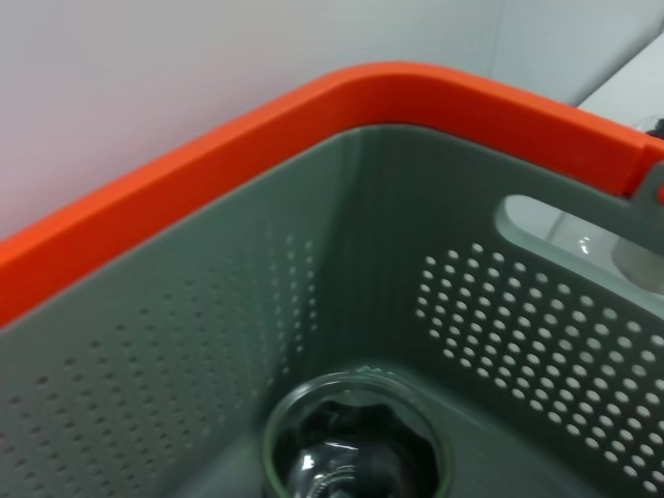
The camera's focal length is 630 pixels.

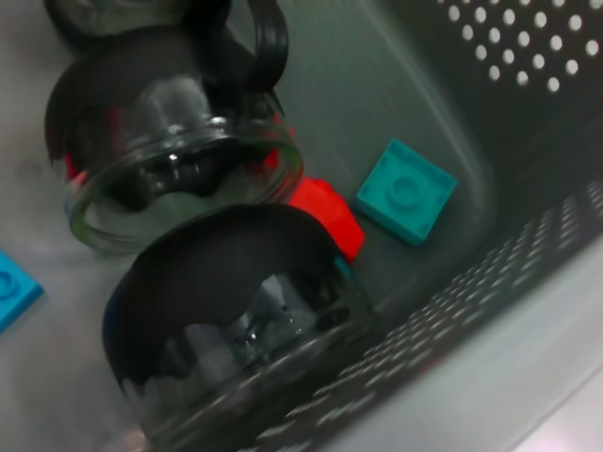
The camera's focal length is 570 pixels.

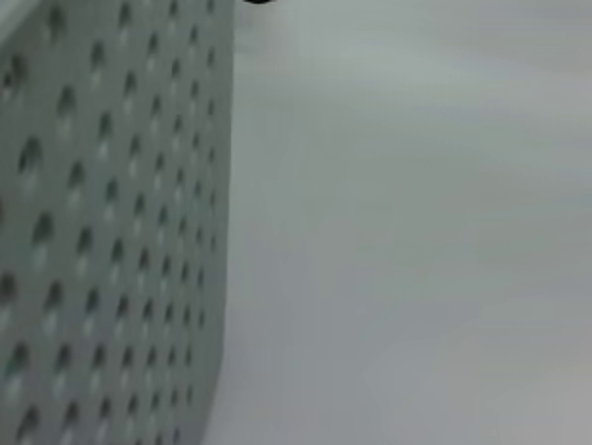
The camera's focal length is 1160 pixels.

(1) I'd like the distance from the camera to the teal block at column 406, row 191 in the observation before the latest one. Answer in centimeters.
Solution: 23.3 cm.
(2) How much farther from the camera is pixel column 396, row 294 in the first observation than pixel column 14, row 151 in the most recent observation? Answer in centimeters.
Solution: 21.8 cm.
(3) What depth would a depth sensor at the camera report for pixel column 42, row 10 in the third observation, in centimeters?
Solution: 11.7 cm.
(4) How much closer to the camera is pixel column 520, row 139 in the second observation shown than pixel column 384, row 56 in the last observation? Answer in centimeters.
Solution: 15.3 cm.
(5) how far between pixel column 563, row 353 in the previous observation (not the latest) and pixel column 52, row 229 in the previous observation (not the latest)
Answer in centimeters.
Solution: 18.8 cm.
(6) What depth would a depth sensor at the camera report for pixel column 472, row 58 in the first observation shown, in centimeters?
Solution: 41.0 cm.
